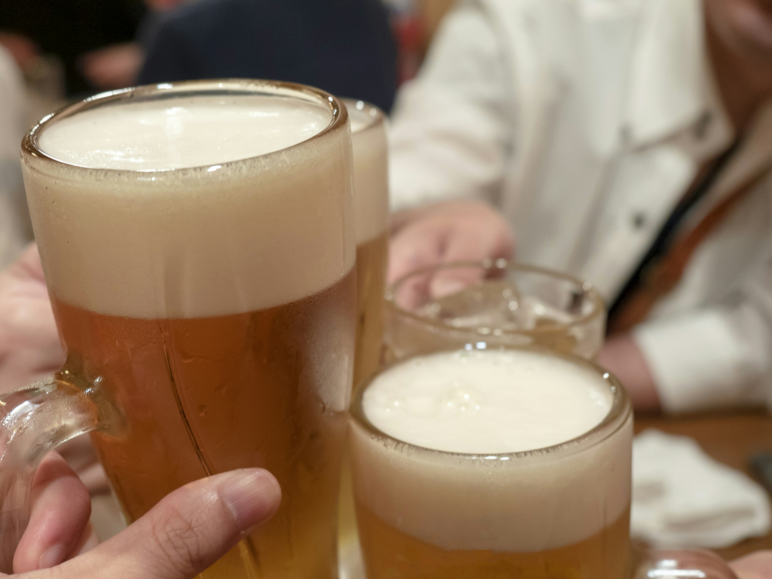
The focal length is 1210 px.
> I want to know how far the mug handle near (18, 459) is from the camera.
~0.293 m.
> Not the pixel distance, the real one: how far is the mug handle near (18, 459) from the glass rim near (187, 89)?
~0.118 m.
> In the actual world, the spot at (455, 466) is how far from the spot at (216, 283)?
~0.076 m.
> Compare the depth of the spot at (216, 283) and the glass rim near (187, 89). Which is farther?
The glass rim near (187, 89).
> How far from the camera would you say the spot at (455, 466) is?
~0.304 m.
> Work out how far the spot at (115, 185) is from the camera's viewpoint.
~0.280 m.
